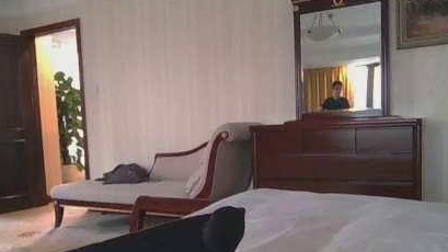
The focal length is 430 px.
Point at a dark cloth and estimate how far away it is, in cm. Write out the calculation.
Location: (126, 173)
Edge pixels: (104, 173), (148, 173)
Size in pixels = 148 − 104 = 44 px
True size ≈ 44.5 cm
Distance from the camera = focal length × true size ÷ size in pixels = 430 × 44.5 ÷ 44 = 434.9 cm
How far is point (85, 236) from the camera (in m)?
3.610
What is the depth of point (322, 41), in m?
3.319
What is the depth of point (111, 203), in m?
3.598
